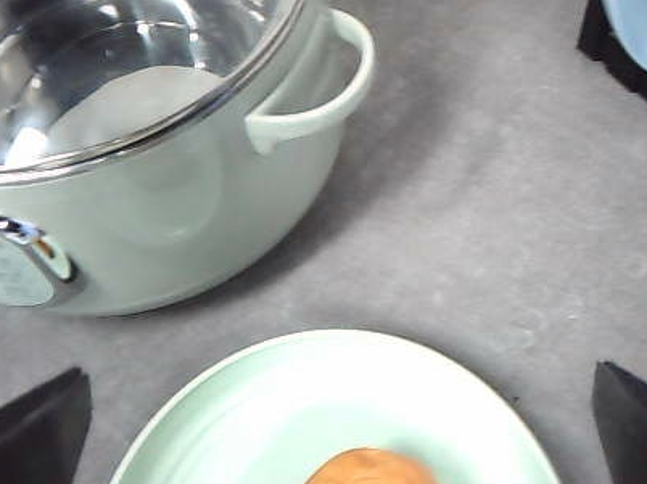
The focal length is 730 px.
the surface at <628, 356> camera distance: 0.35 m
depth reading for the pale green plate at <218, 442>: 0.34 m
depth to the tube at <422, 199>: no tube in view
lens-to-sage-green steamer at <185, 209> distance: 0.32 m
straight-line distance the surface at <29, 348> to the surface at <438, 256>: 0.22 m
